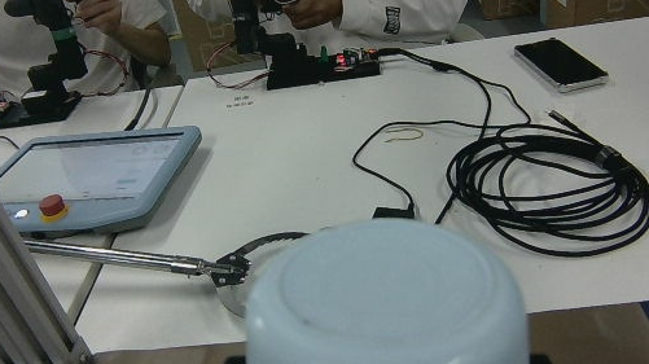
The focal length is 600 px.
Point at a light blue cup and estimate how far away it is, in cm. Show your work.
Pixel: (387, 332)
Edges: (248, 348), (527, 348)
Size in the image = 527 - 248 = 279 px
True size ~ 5.4 cm
Distance from the camera = focal length * true size / size in the image = 600 * 5.4 / 279 = 11.6 cm
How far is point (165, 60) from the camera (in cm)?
145.2
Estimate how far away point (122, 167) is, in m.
0.83
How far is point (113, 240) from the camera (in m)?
0.75
